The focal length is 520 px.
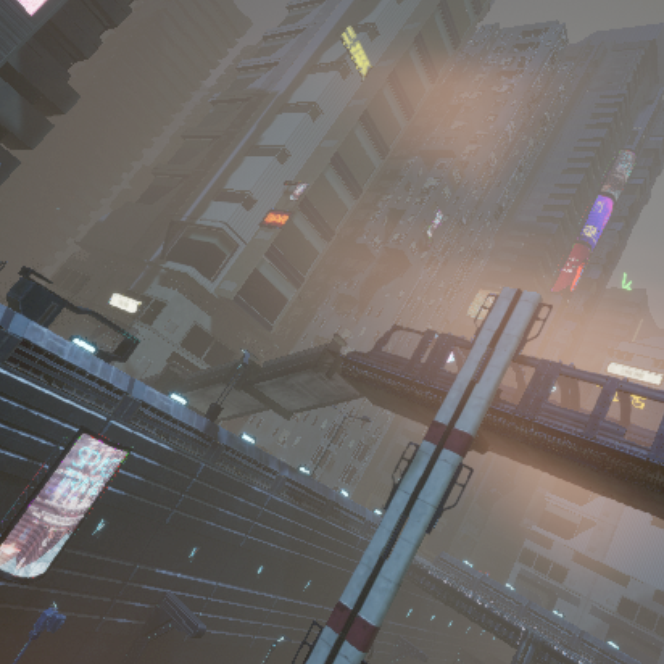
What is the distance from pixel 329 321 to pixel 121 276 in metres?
24.7

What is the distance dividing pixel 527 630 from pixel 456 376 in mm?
27534

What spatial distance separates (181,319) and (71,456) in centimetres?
2512

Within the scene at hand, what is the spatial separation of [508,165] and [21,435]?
6902 centimetres

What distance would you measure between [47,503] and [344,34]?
165 ft

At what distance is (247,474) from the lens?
32.7 meters

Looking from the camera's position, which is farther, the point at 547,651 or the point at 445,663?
the point at 445,663

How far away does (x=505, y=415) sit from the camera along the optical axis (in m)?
23.4

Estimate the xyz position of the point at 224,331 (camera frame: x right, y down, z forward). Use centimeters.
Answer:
(-1000, 8, 5220)

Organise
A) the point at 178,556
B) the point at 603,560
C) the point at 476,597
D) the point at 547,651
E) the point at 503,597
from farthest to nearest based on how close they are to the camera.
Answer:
1. the point at 603,560
2. the point at 503,597
3. the point at 476,597
4. the point at 547,651
5. the point at 178,556

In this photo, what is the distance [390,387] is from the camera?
28585 millimetres

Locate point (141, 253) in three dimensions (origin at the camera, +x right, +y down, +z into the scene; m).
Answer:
(-18.59, -7.61, 55.57)

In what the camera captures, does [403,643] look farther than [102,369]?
Yes

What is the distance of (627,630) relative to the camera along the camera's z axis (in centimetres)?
6526

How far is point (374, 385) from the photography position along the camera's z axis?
1152 inches

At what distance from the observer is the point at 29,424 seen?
23.3m

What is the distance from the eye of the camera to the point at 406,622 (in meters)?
50.6

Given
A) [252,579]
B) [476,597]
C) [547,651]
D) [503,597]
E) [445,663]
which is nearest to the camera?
[252,579]

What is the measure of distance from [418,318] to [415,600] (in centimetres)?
3326

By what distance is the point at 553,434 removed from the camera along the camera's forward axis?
71.5ft

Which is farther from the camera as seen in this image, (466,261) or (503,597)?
(466,261)

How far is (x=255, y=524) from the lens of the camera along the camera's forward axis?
1306 inches

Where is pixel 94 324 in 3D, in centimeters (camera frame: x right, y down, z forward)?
(-2201, -47, 5279)
